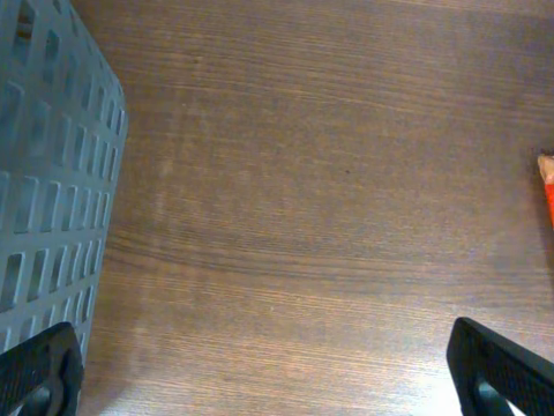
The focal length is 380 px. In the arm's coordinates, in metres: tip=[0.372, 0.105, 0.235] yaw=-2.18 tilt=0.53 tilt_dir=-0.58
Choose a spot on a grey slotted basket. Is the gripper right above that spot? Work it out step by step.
Grey slotted basket: pixel (13, 120)
Going straight down, the gripper lands at: (269, 265)
Gap right in the image ≈ -0.123 m
Gap up in the image ≈ 0.081 m
Image right, in the arm's axes = (cos(yaw), sin(yaw)) = (cos(-2.18), sin(-2.18)) = (-0.572, -0.820)
Image up, in the arm's axes = (-sin(yaw), cos(yaw)) = (0.820, -0.572)
Move = gap right × image right + gap up × image up = -0.123 × (-0.572, -0.820) + 0.081 × (0.820, -0.572) = (0.137, 0.055) m
New position = tip + move = (0.372, 0.105) + (0.137, 0.055) = (0.509, 0.160) m
Length of the move = √(0.137² + 0.055²) = 0.148 m
Lined up (within 0.02 m)? 0.148 ≥ 0.02, so no
